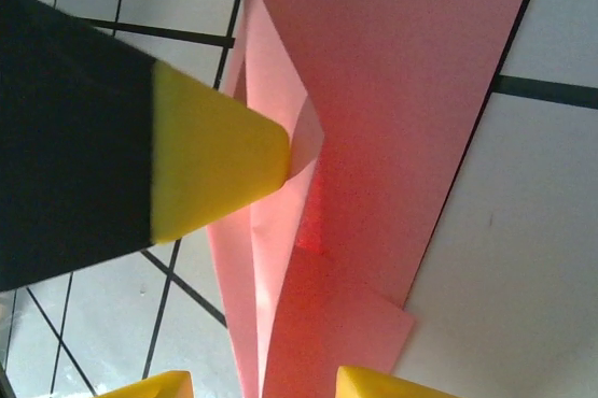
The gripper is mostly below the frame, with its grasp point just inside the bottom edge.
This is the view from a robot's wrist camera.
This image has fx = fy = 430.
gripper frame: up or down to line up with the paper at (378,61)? up
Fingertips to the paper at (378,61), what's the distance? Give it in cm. 9.3
